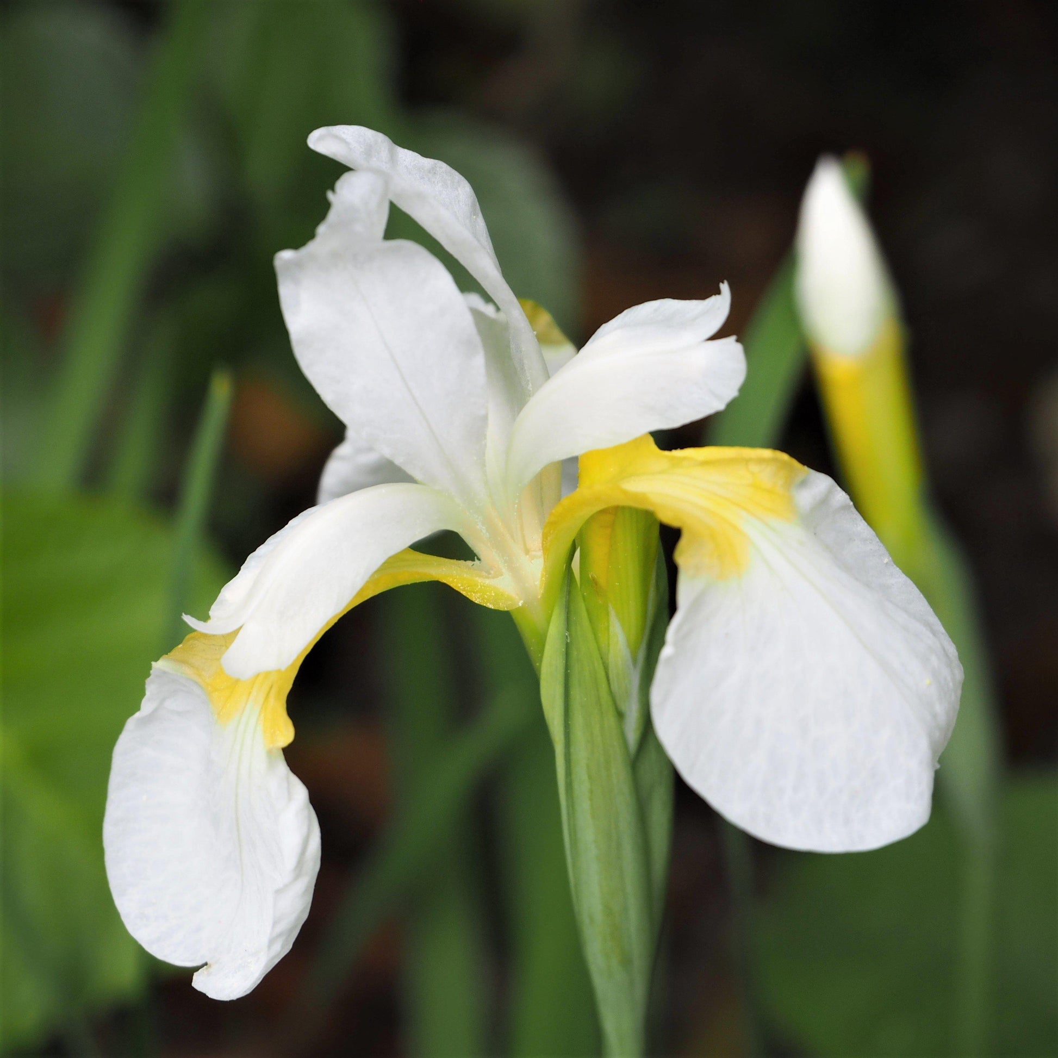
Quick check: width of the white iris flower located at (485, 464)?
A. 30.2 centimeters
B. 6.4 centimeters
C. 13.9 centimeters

B

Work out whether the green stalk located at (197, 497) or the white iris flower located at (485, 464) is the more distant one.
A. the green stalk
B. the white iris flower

A

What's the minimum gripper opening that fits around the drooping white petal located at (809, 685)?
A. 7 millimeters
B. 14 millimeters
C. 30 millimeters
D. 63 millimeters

C

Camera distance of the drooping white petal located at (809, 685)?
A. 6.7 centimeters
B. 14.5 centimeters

B

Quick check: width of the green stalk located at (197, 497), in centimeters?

0.4 centimeters.

